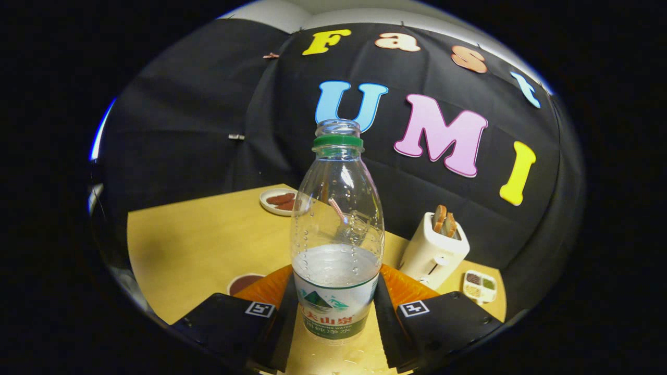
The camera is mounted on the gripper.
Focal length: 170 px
### camera to the white toaster at (433, 258) distance pls
Tell me briefly.
Relative to the camera, the white toaster at (433, 258) sits at a depth of 11.5 inches.

### camera to the yellow table at (198, 245) distance pls
Tell me briefly.
Relative to the camera, the yellow table at (198, 245) sits at a depth of 12.0 inches.

### camera to point (307, 181) distance pls
Tell me briefly.
Relative to the camera, point (307, 181) sits at a depth of 4.0 inches.

### camera to point (315, 172) distance pls
Tell me briefly.
Relative to the camera, point (315, 172) sits at a depth of 3.9 inches.

### camera to point (361, 184) distance pls
Tell me briefly.
Relative to the camera, point (361, 184) sits at a depth of 3.8 inches.

### camera to point (369, 152) distance pls
Tell me briefly.
Relative to the camera, point (369, 152) sits at a depth of 26.5 inches.

### What's the z-distance of point (239, 129) from the camera? Tell me briefly.
The distance from the camera to point (239, 129) is 33.6 inches.

